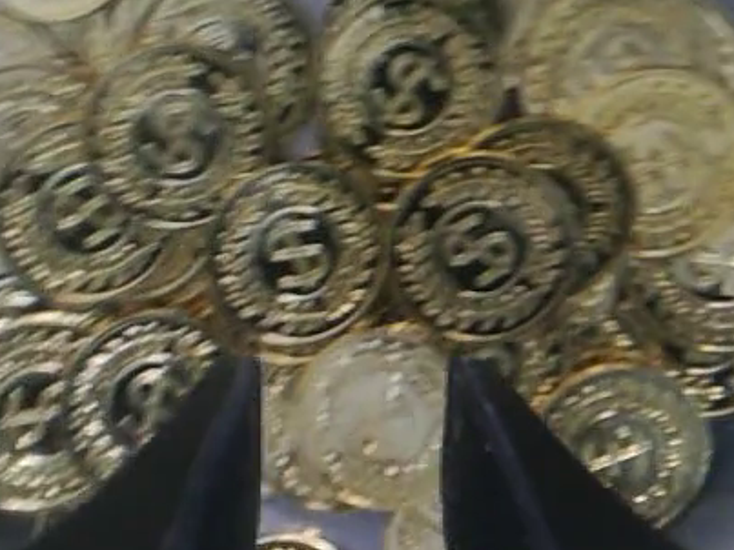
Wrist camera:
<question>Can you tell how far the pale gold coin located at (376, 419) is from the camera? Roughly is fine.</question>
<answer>approximately 17cm</answer>
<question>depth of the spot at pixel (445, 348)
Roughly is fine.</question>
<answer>approximately 17cm</answer>
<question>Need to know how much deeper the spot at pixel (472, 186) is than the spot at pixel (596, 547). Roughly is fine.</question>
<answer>approximately 8cm</answer>
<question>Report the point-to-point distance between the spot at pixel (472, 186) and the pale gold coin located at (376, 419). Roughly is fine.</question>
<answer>approximately 5cm</answer>
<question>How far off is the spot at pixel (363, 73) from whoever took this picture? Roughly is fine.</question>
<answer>approximately 16cm</answer>
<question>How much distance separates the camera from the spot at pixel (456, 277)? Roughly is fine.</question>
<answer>approximately 16cm</answer>
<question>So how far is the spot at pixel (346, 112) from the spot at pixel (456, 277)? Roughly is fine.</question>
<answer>approximately 4cm</answer>
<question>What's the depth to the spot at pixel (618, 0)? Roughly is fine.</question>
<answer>approximately 16cm</answer>
